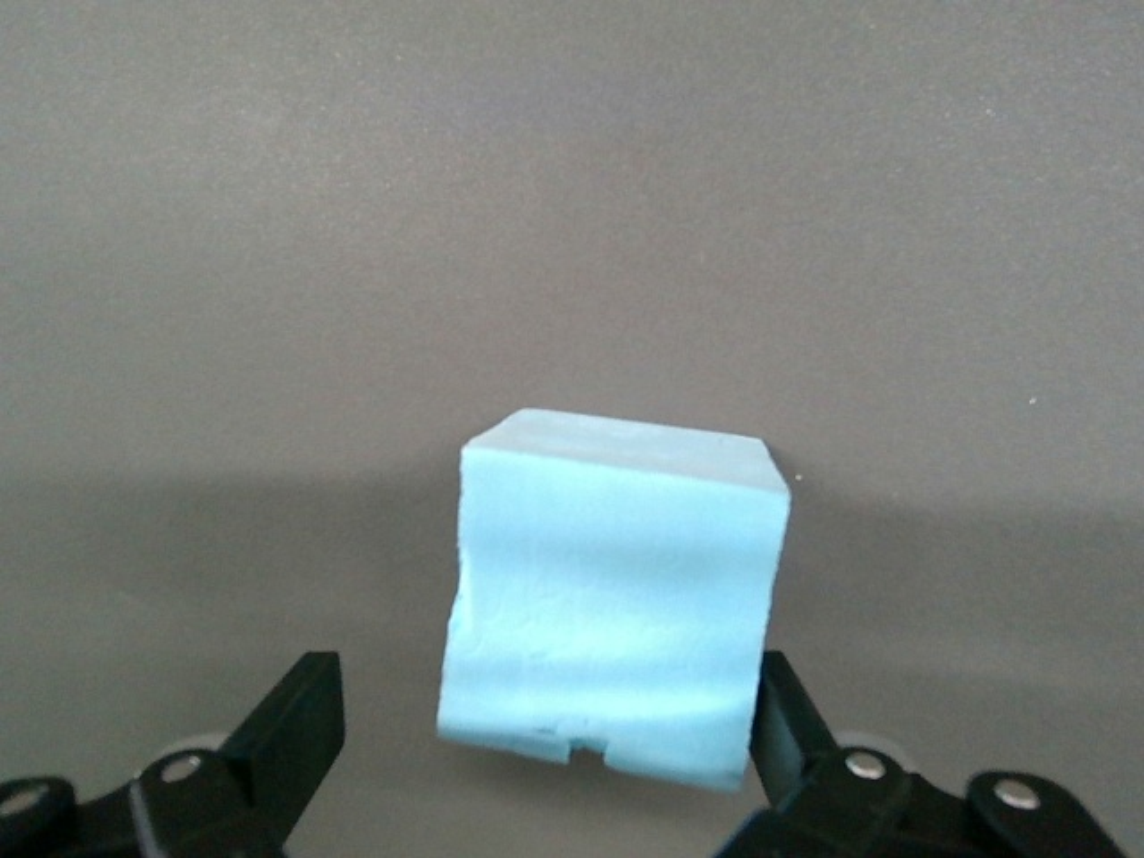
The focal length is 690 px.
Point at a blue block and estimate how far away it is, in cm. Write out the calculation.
Position in the image: (621, 540)
Edges: (459, 568), (766, 618)
Size in pixels = sqrt((766 - 459)^2 + (618 - 568)^2) = 311 px
Real size ≈ 5.8 cm
Distance from the camera = focal length * real size / size in pixels = 690 * 5.8 / 311 = 12.9 cm
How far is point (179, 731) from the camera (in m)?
0.208
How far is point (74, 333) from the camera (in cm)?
19.2
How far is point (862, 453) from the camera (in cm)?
17.5
